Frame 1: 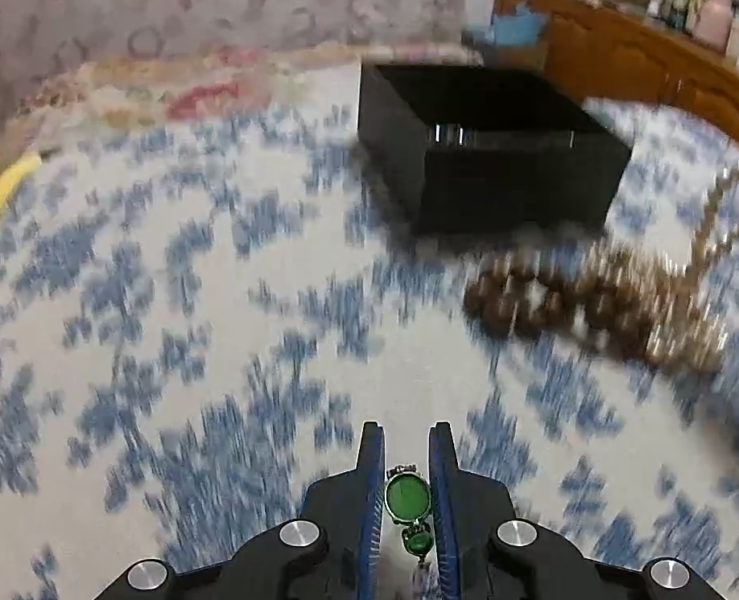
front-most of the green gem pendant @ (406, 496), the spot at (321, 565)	The spot at (321, 565)
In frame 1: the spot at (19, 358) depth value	18.5 cm
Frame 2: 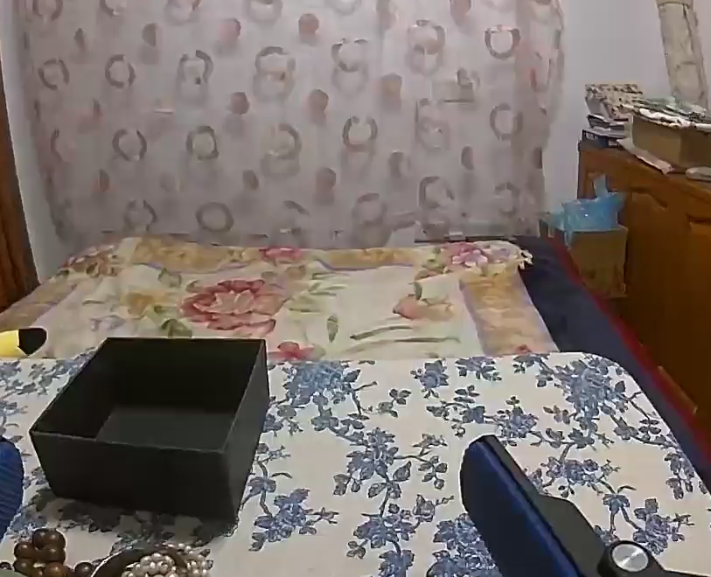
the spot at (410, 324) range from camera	115.1 cm
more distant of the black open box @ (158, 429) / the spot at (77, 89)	The spot at (77, 89)
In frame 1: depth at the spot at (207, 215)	26.3 cm
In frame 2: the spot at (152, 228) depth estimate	222.7 cm
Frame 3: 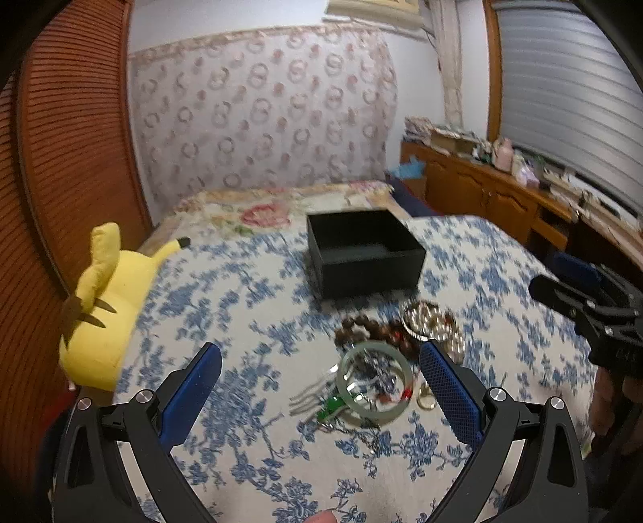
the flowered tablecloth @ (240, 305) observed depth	28.8 cm
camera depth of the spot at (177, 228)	101.4 cm
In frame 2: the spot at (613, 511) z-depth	29.0 cm
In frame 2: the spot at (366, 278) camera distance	139.4 cm
